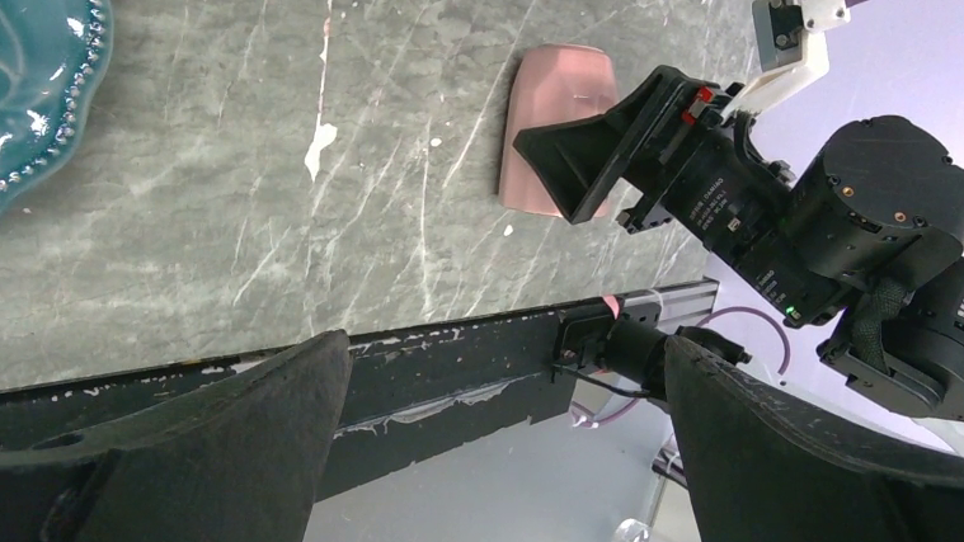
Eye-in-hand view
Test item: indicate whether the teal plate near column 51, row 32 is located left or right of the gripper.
Left

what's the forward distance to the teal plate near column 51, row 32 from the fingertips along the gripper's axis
~3.9 inches

